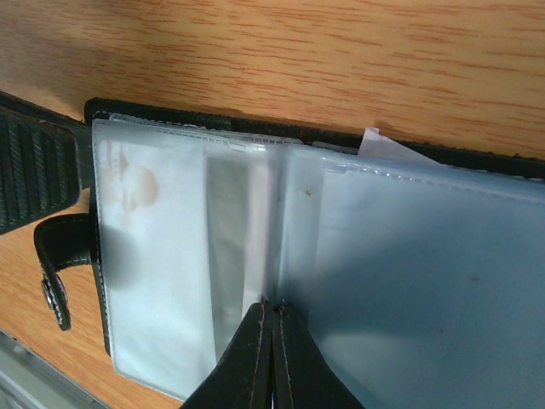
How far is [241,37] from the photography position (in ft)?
0.270

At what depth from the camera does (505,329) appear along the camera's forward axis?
65mm

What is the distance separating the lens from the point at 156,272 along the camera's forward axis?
0.340ft

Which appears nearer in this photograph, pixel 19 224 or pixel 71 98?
pixel 19 224

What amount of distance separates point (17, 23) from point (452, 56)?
0.140 m

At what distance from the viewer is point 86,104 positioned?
0.112 m

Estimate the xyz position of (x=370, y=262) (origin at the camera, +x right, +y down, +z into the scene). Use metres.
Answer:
(0.022, 0.013, 0.073)

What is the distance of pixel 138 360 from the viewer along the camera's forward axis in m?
0.120

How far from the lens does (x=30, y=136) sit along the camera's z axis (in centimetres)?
6.2

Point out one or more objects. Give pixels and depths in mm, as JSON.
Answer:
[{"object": "pale card", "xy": [145, 213], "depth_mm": 99}]

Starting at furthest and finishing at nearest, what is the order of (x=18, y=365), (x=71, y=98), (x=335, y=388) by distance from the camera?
(x=18, y=365), (x=71, y=98), (x=335, y=388)

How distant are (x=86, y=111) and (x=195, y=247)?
2.46 inches

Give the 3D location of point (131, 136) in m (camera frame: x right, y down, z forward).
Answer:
(-0.039, -0.018, 0.094)

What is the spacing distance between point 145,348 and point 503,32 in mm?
132

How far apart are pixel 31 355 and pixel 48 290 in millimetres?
164

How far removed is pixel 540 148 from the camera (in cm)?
6.2

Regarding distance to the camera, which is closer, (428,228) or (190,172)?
(428,228)

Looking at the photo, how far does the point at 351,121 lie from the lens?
2.99 inches
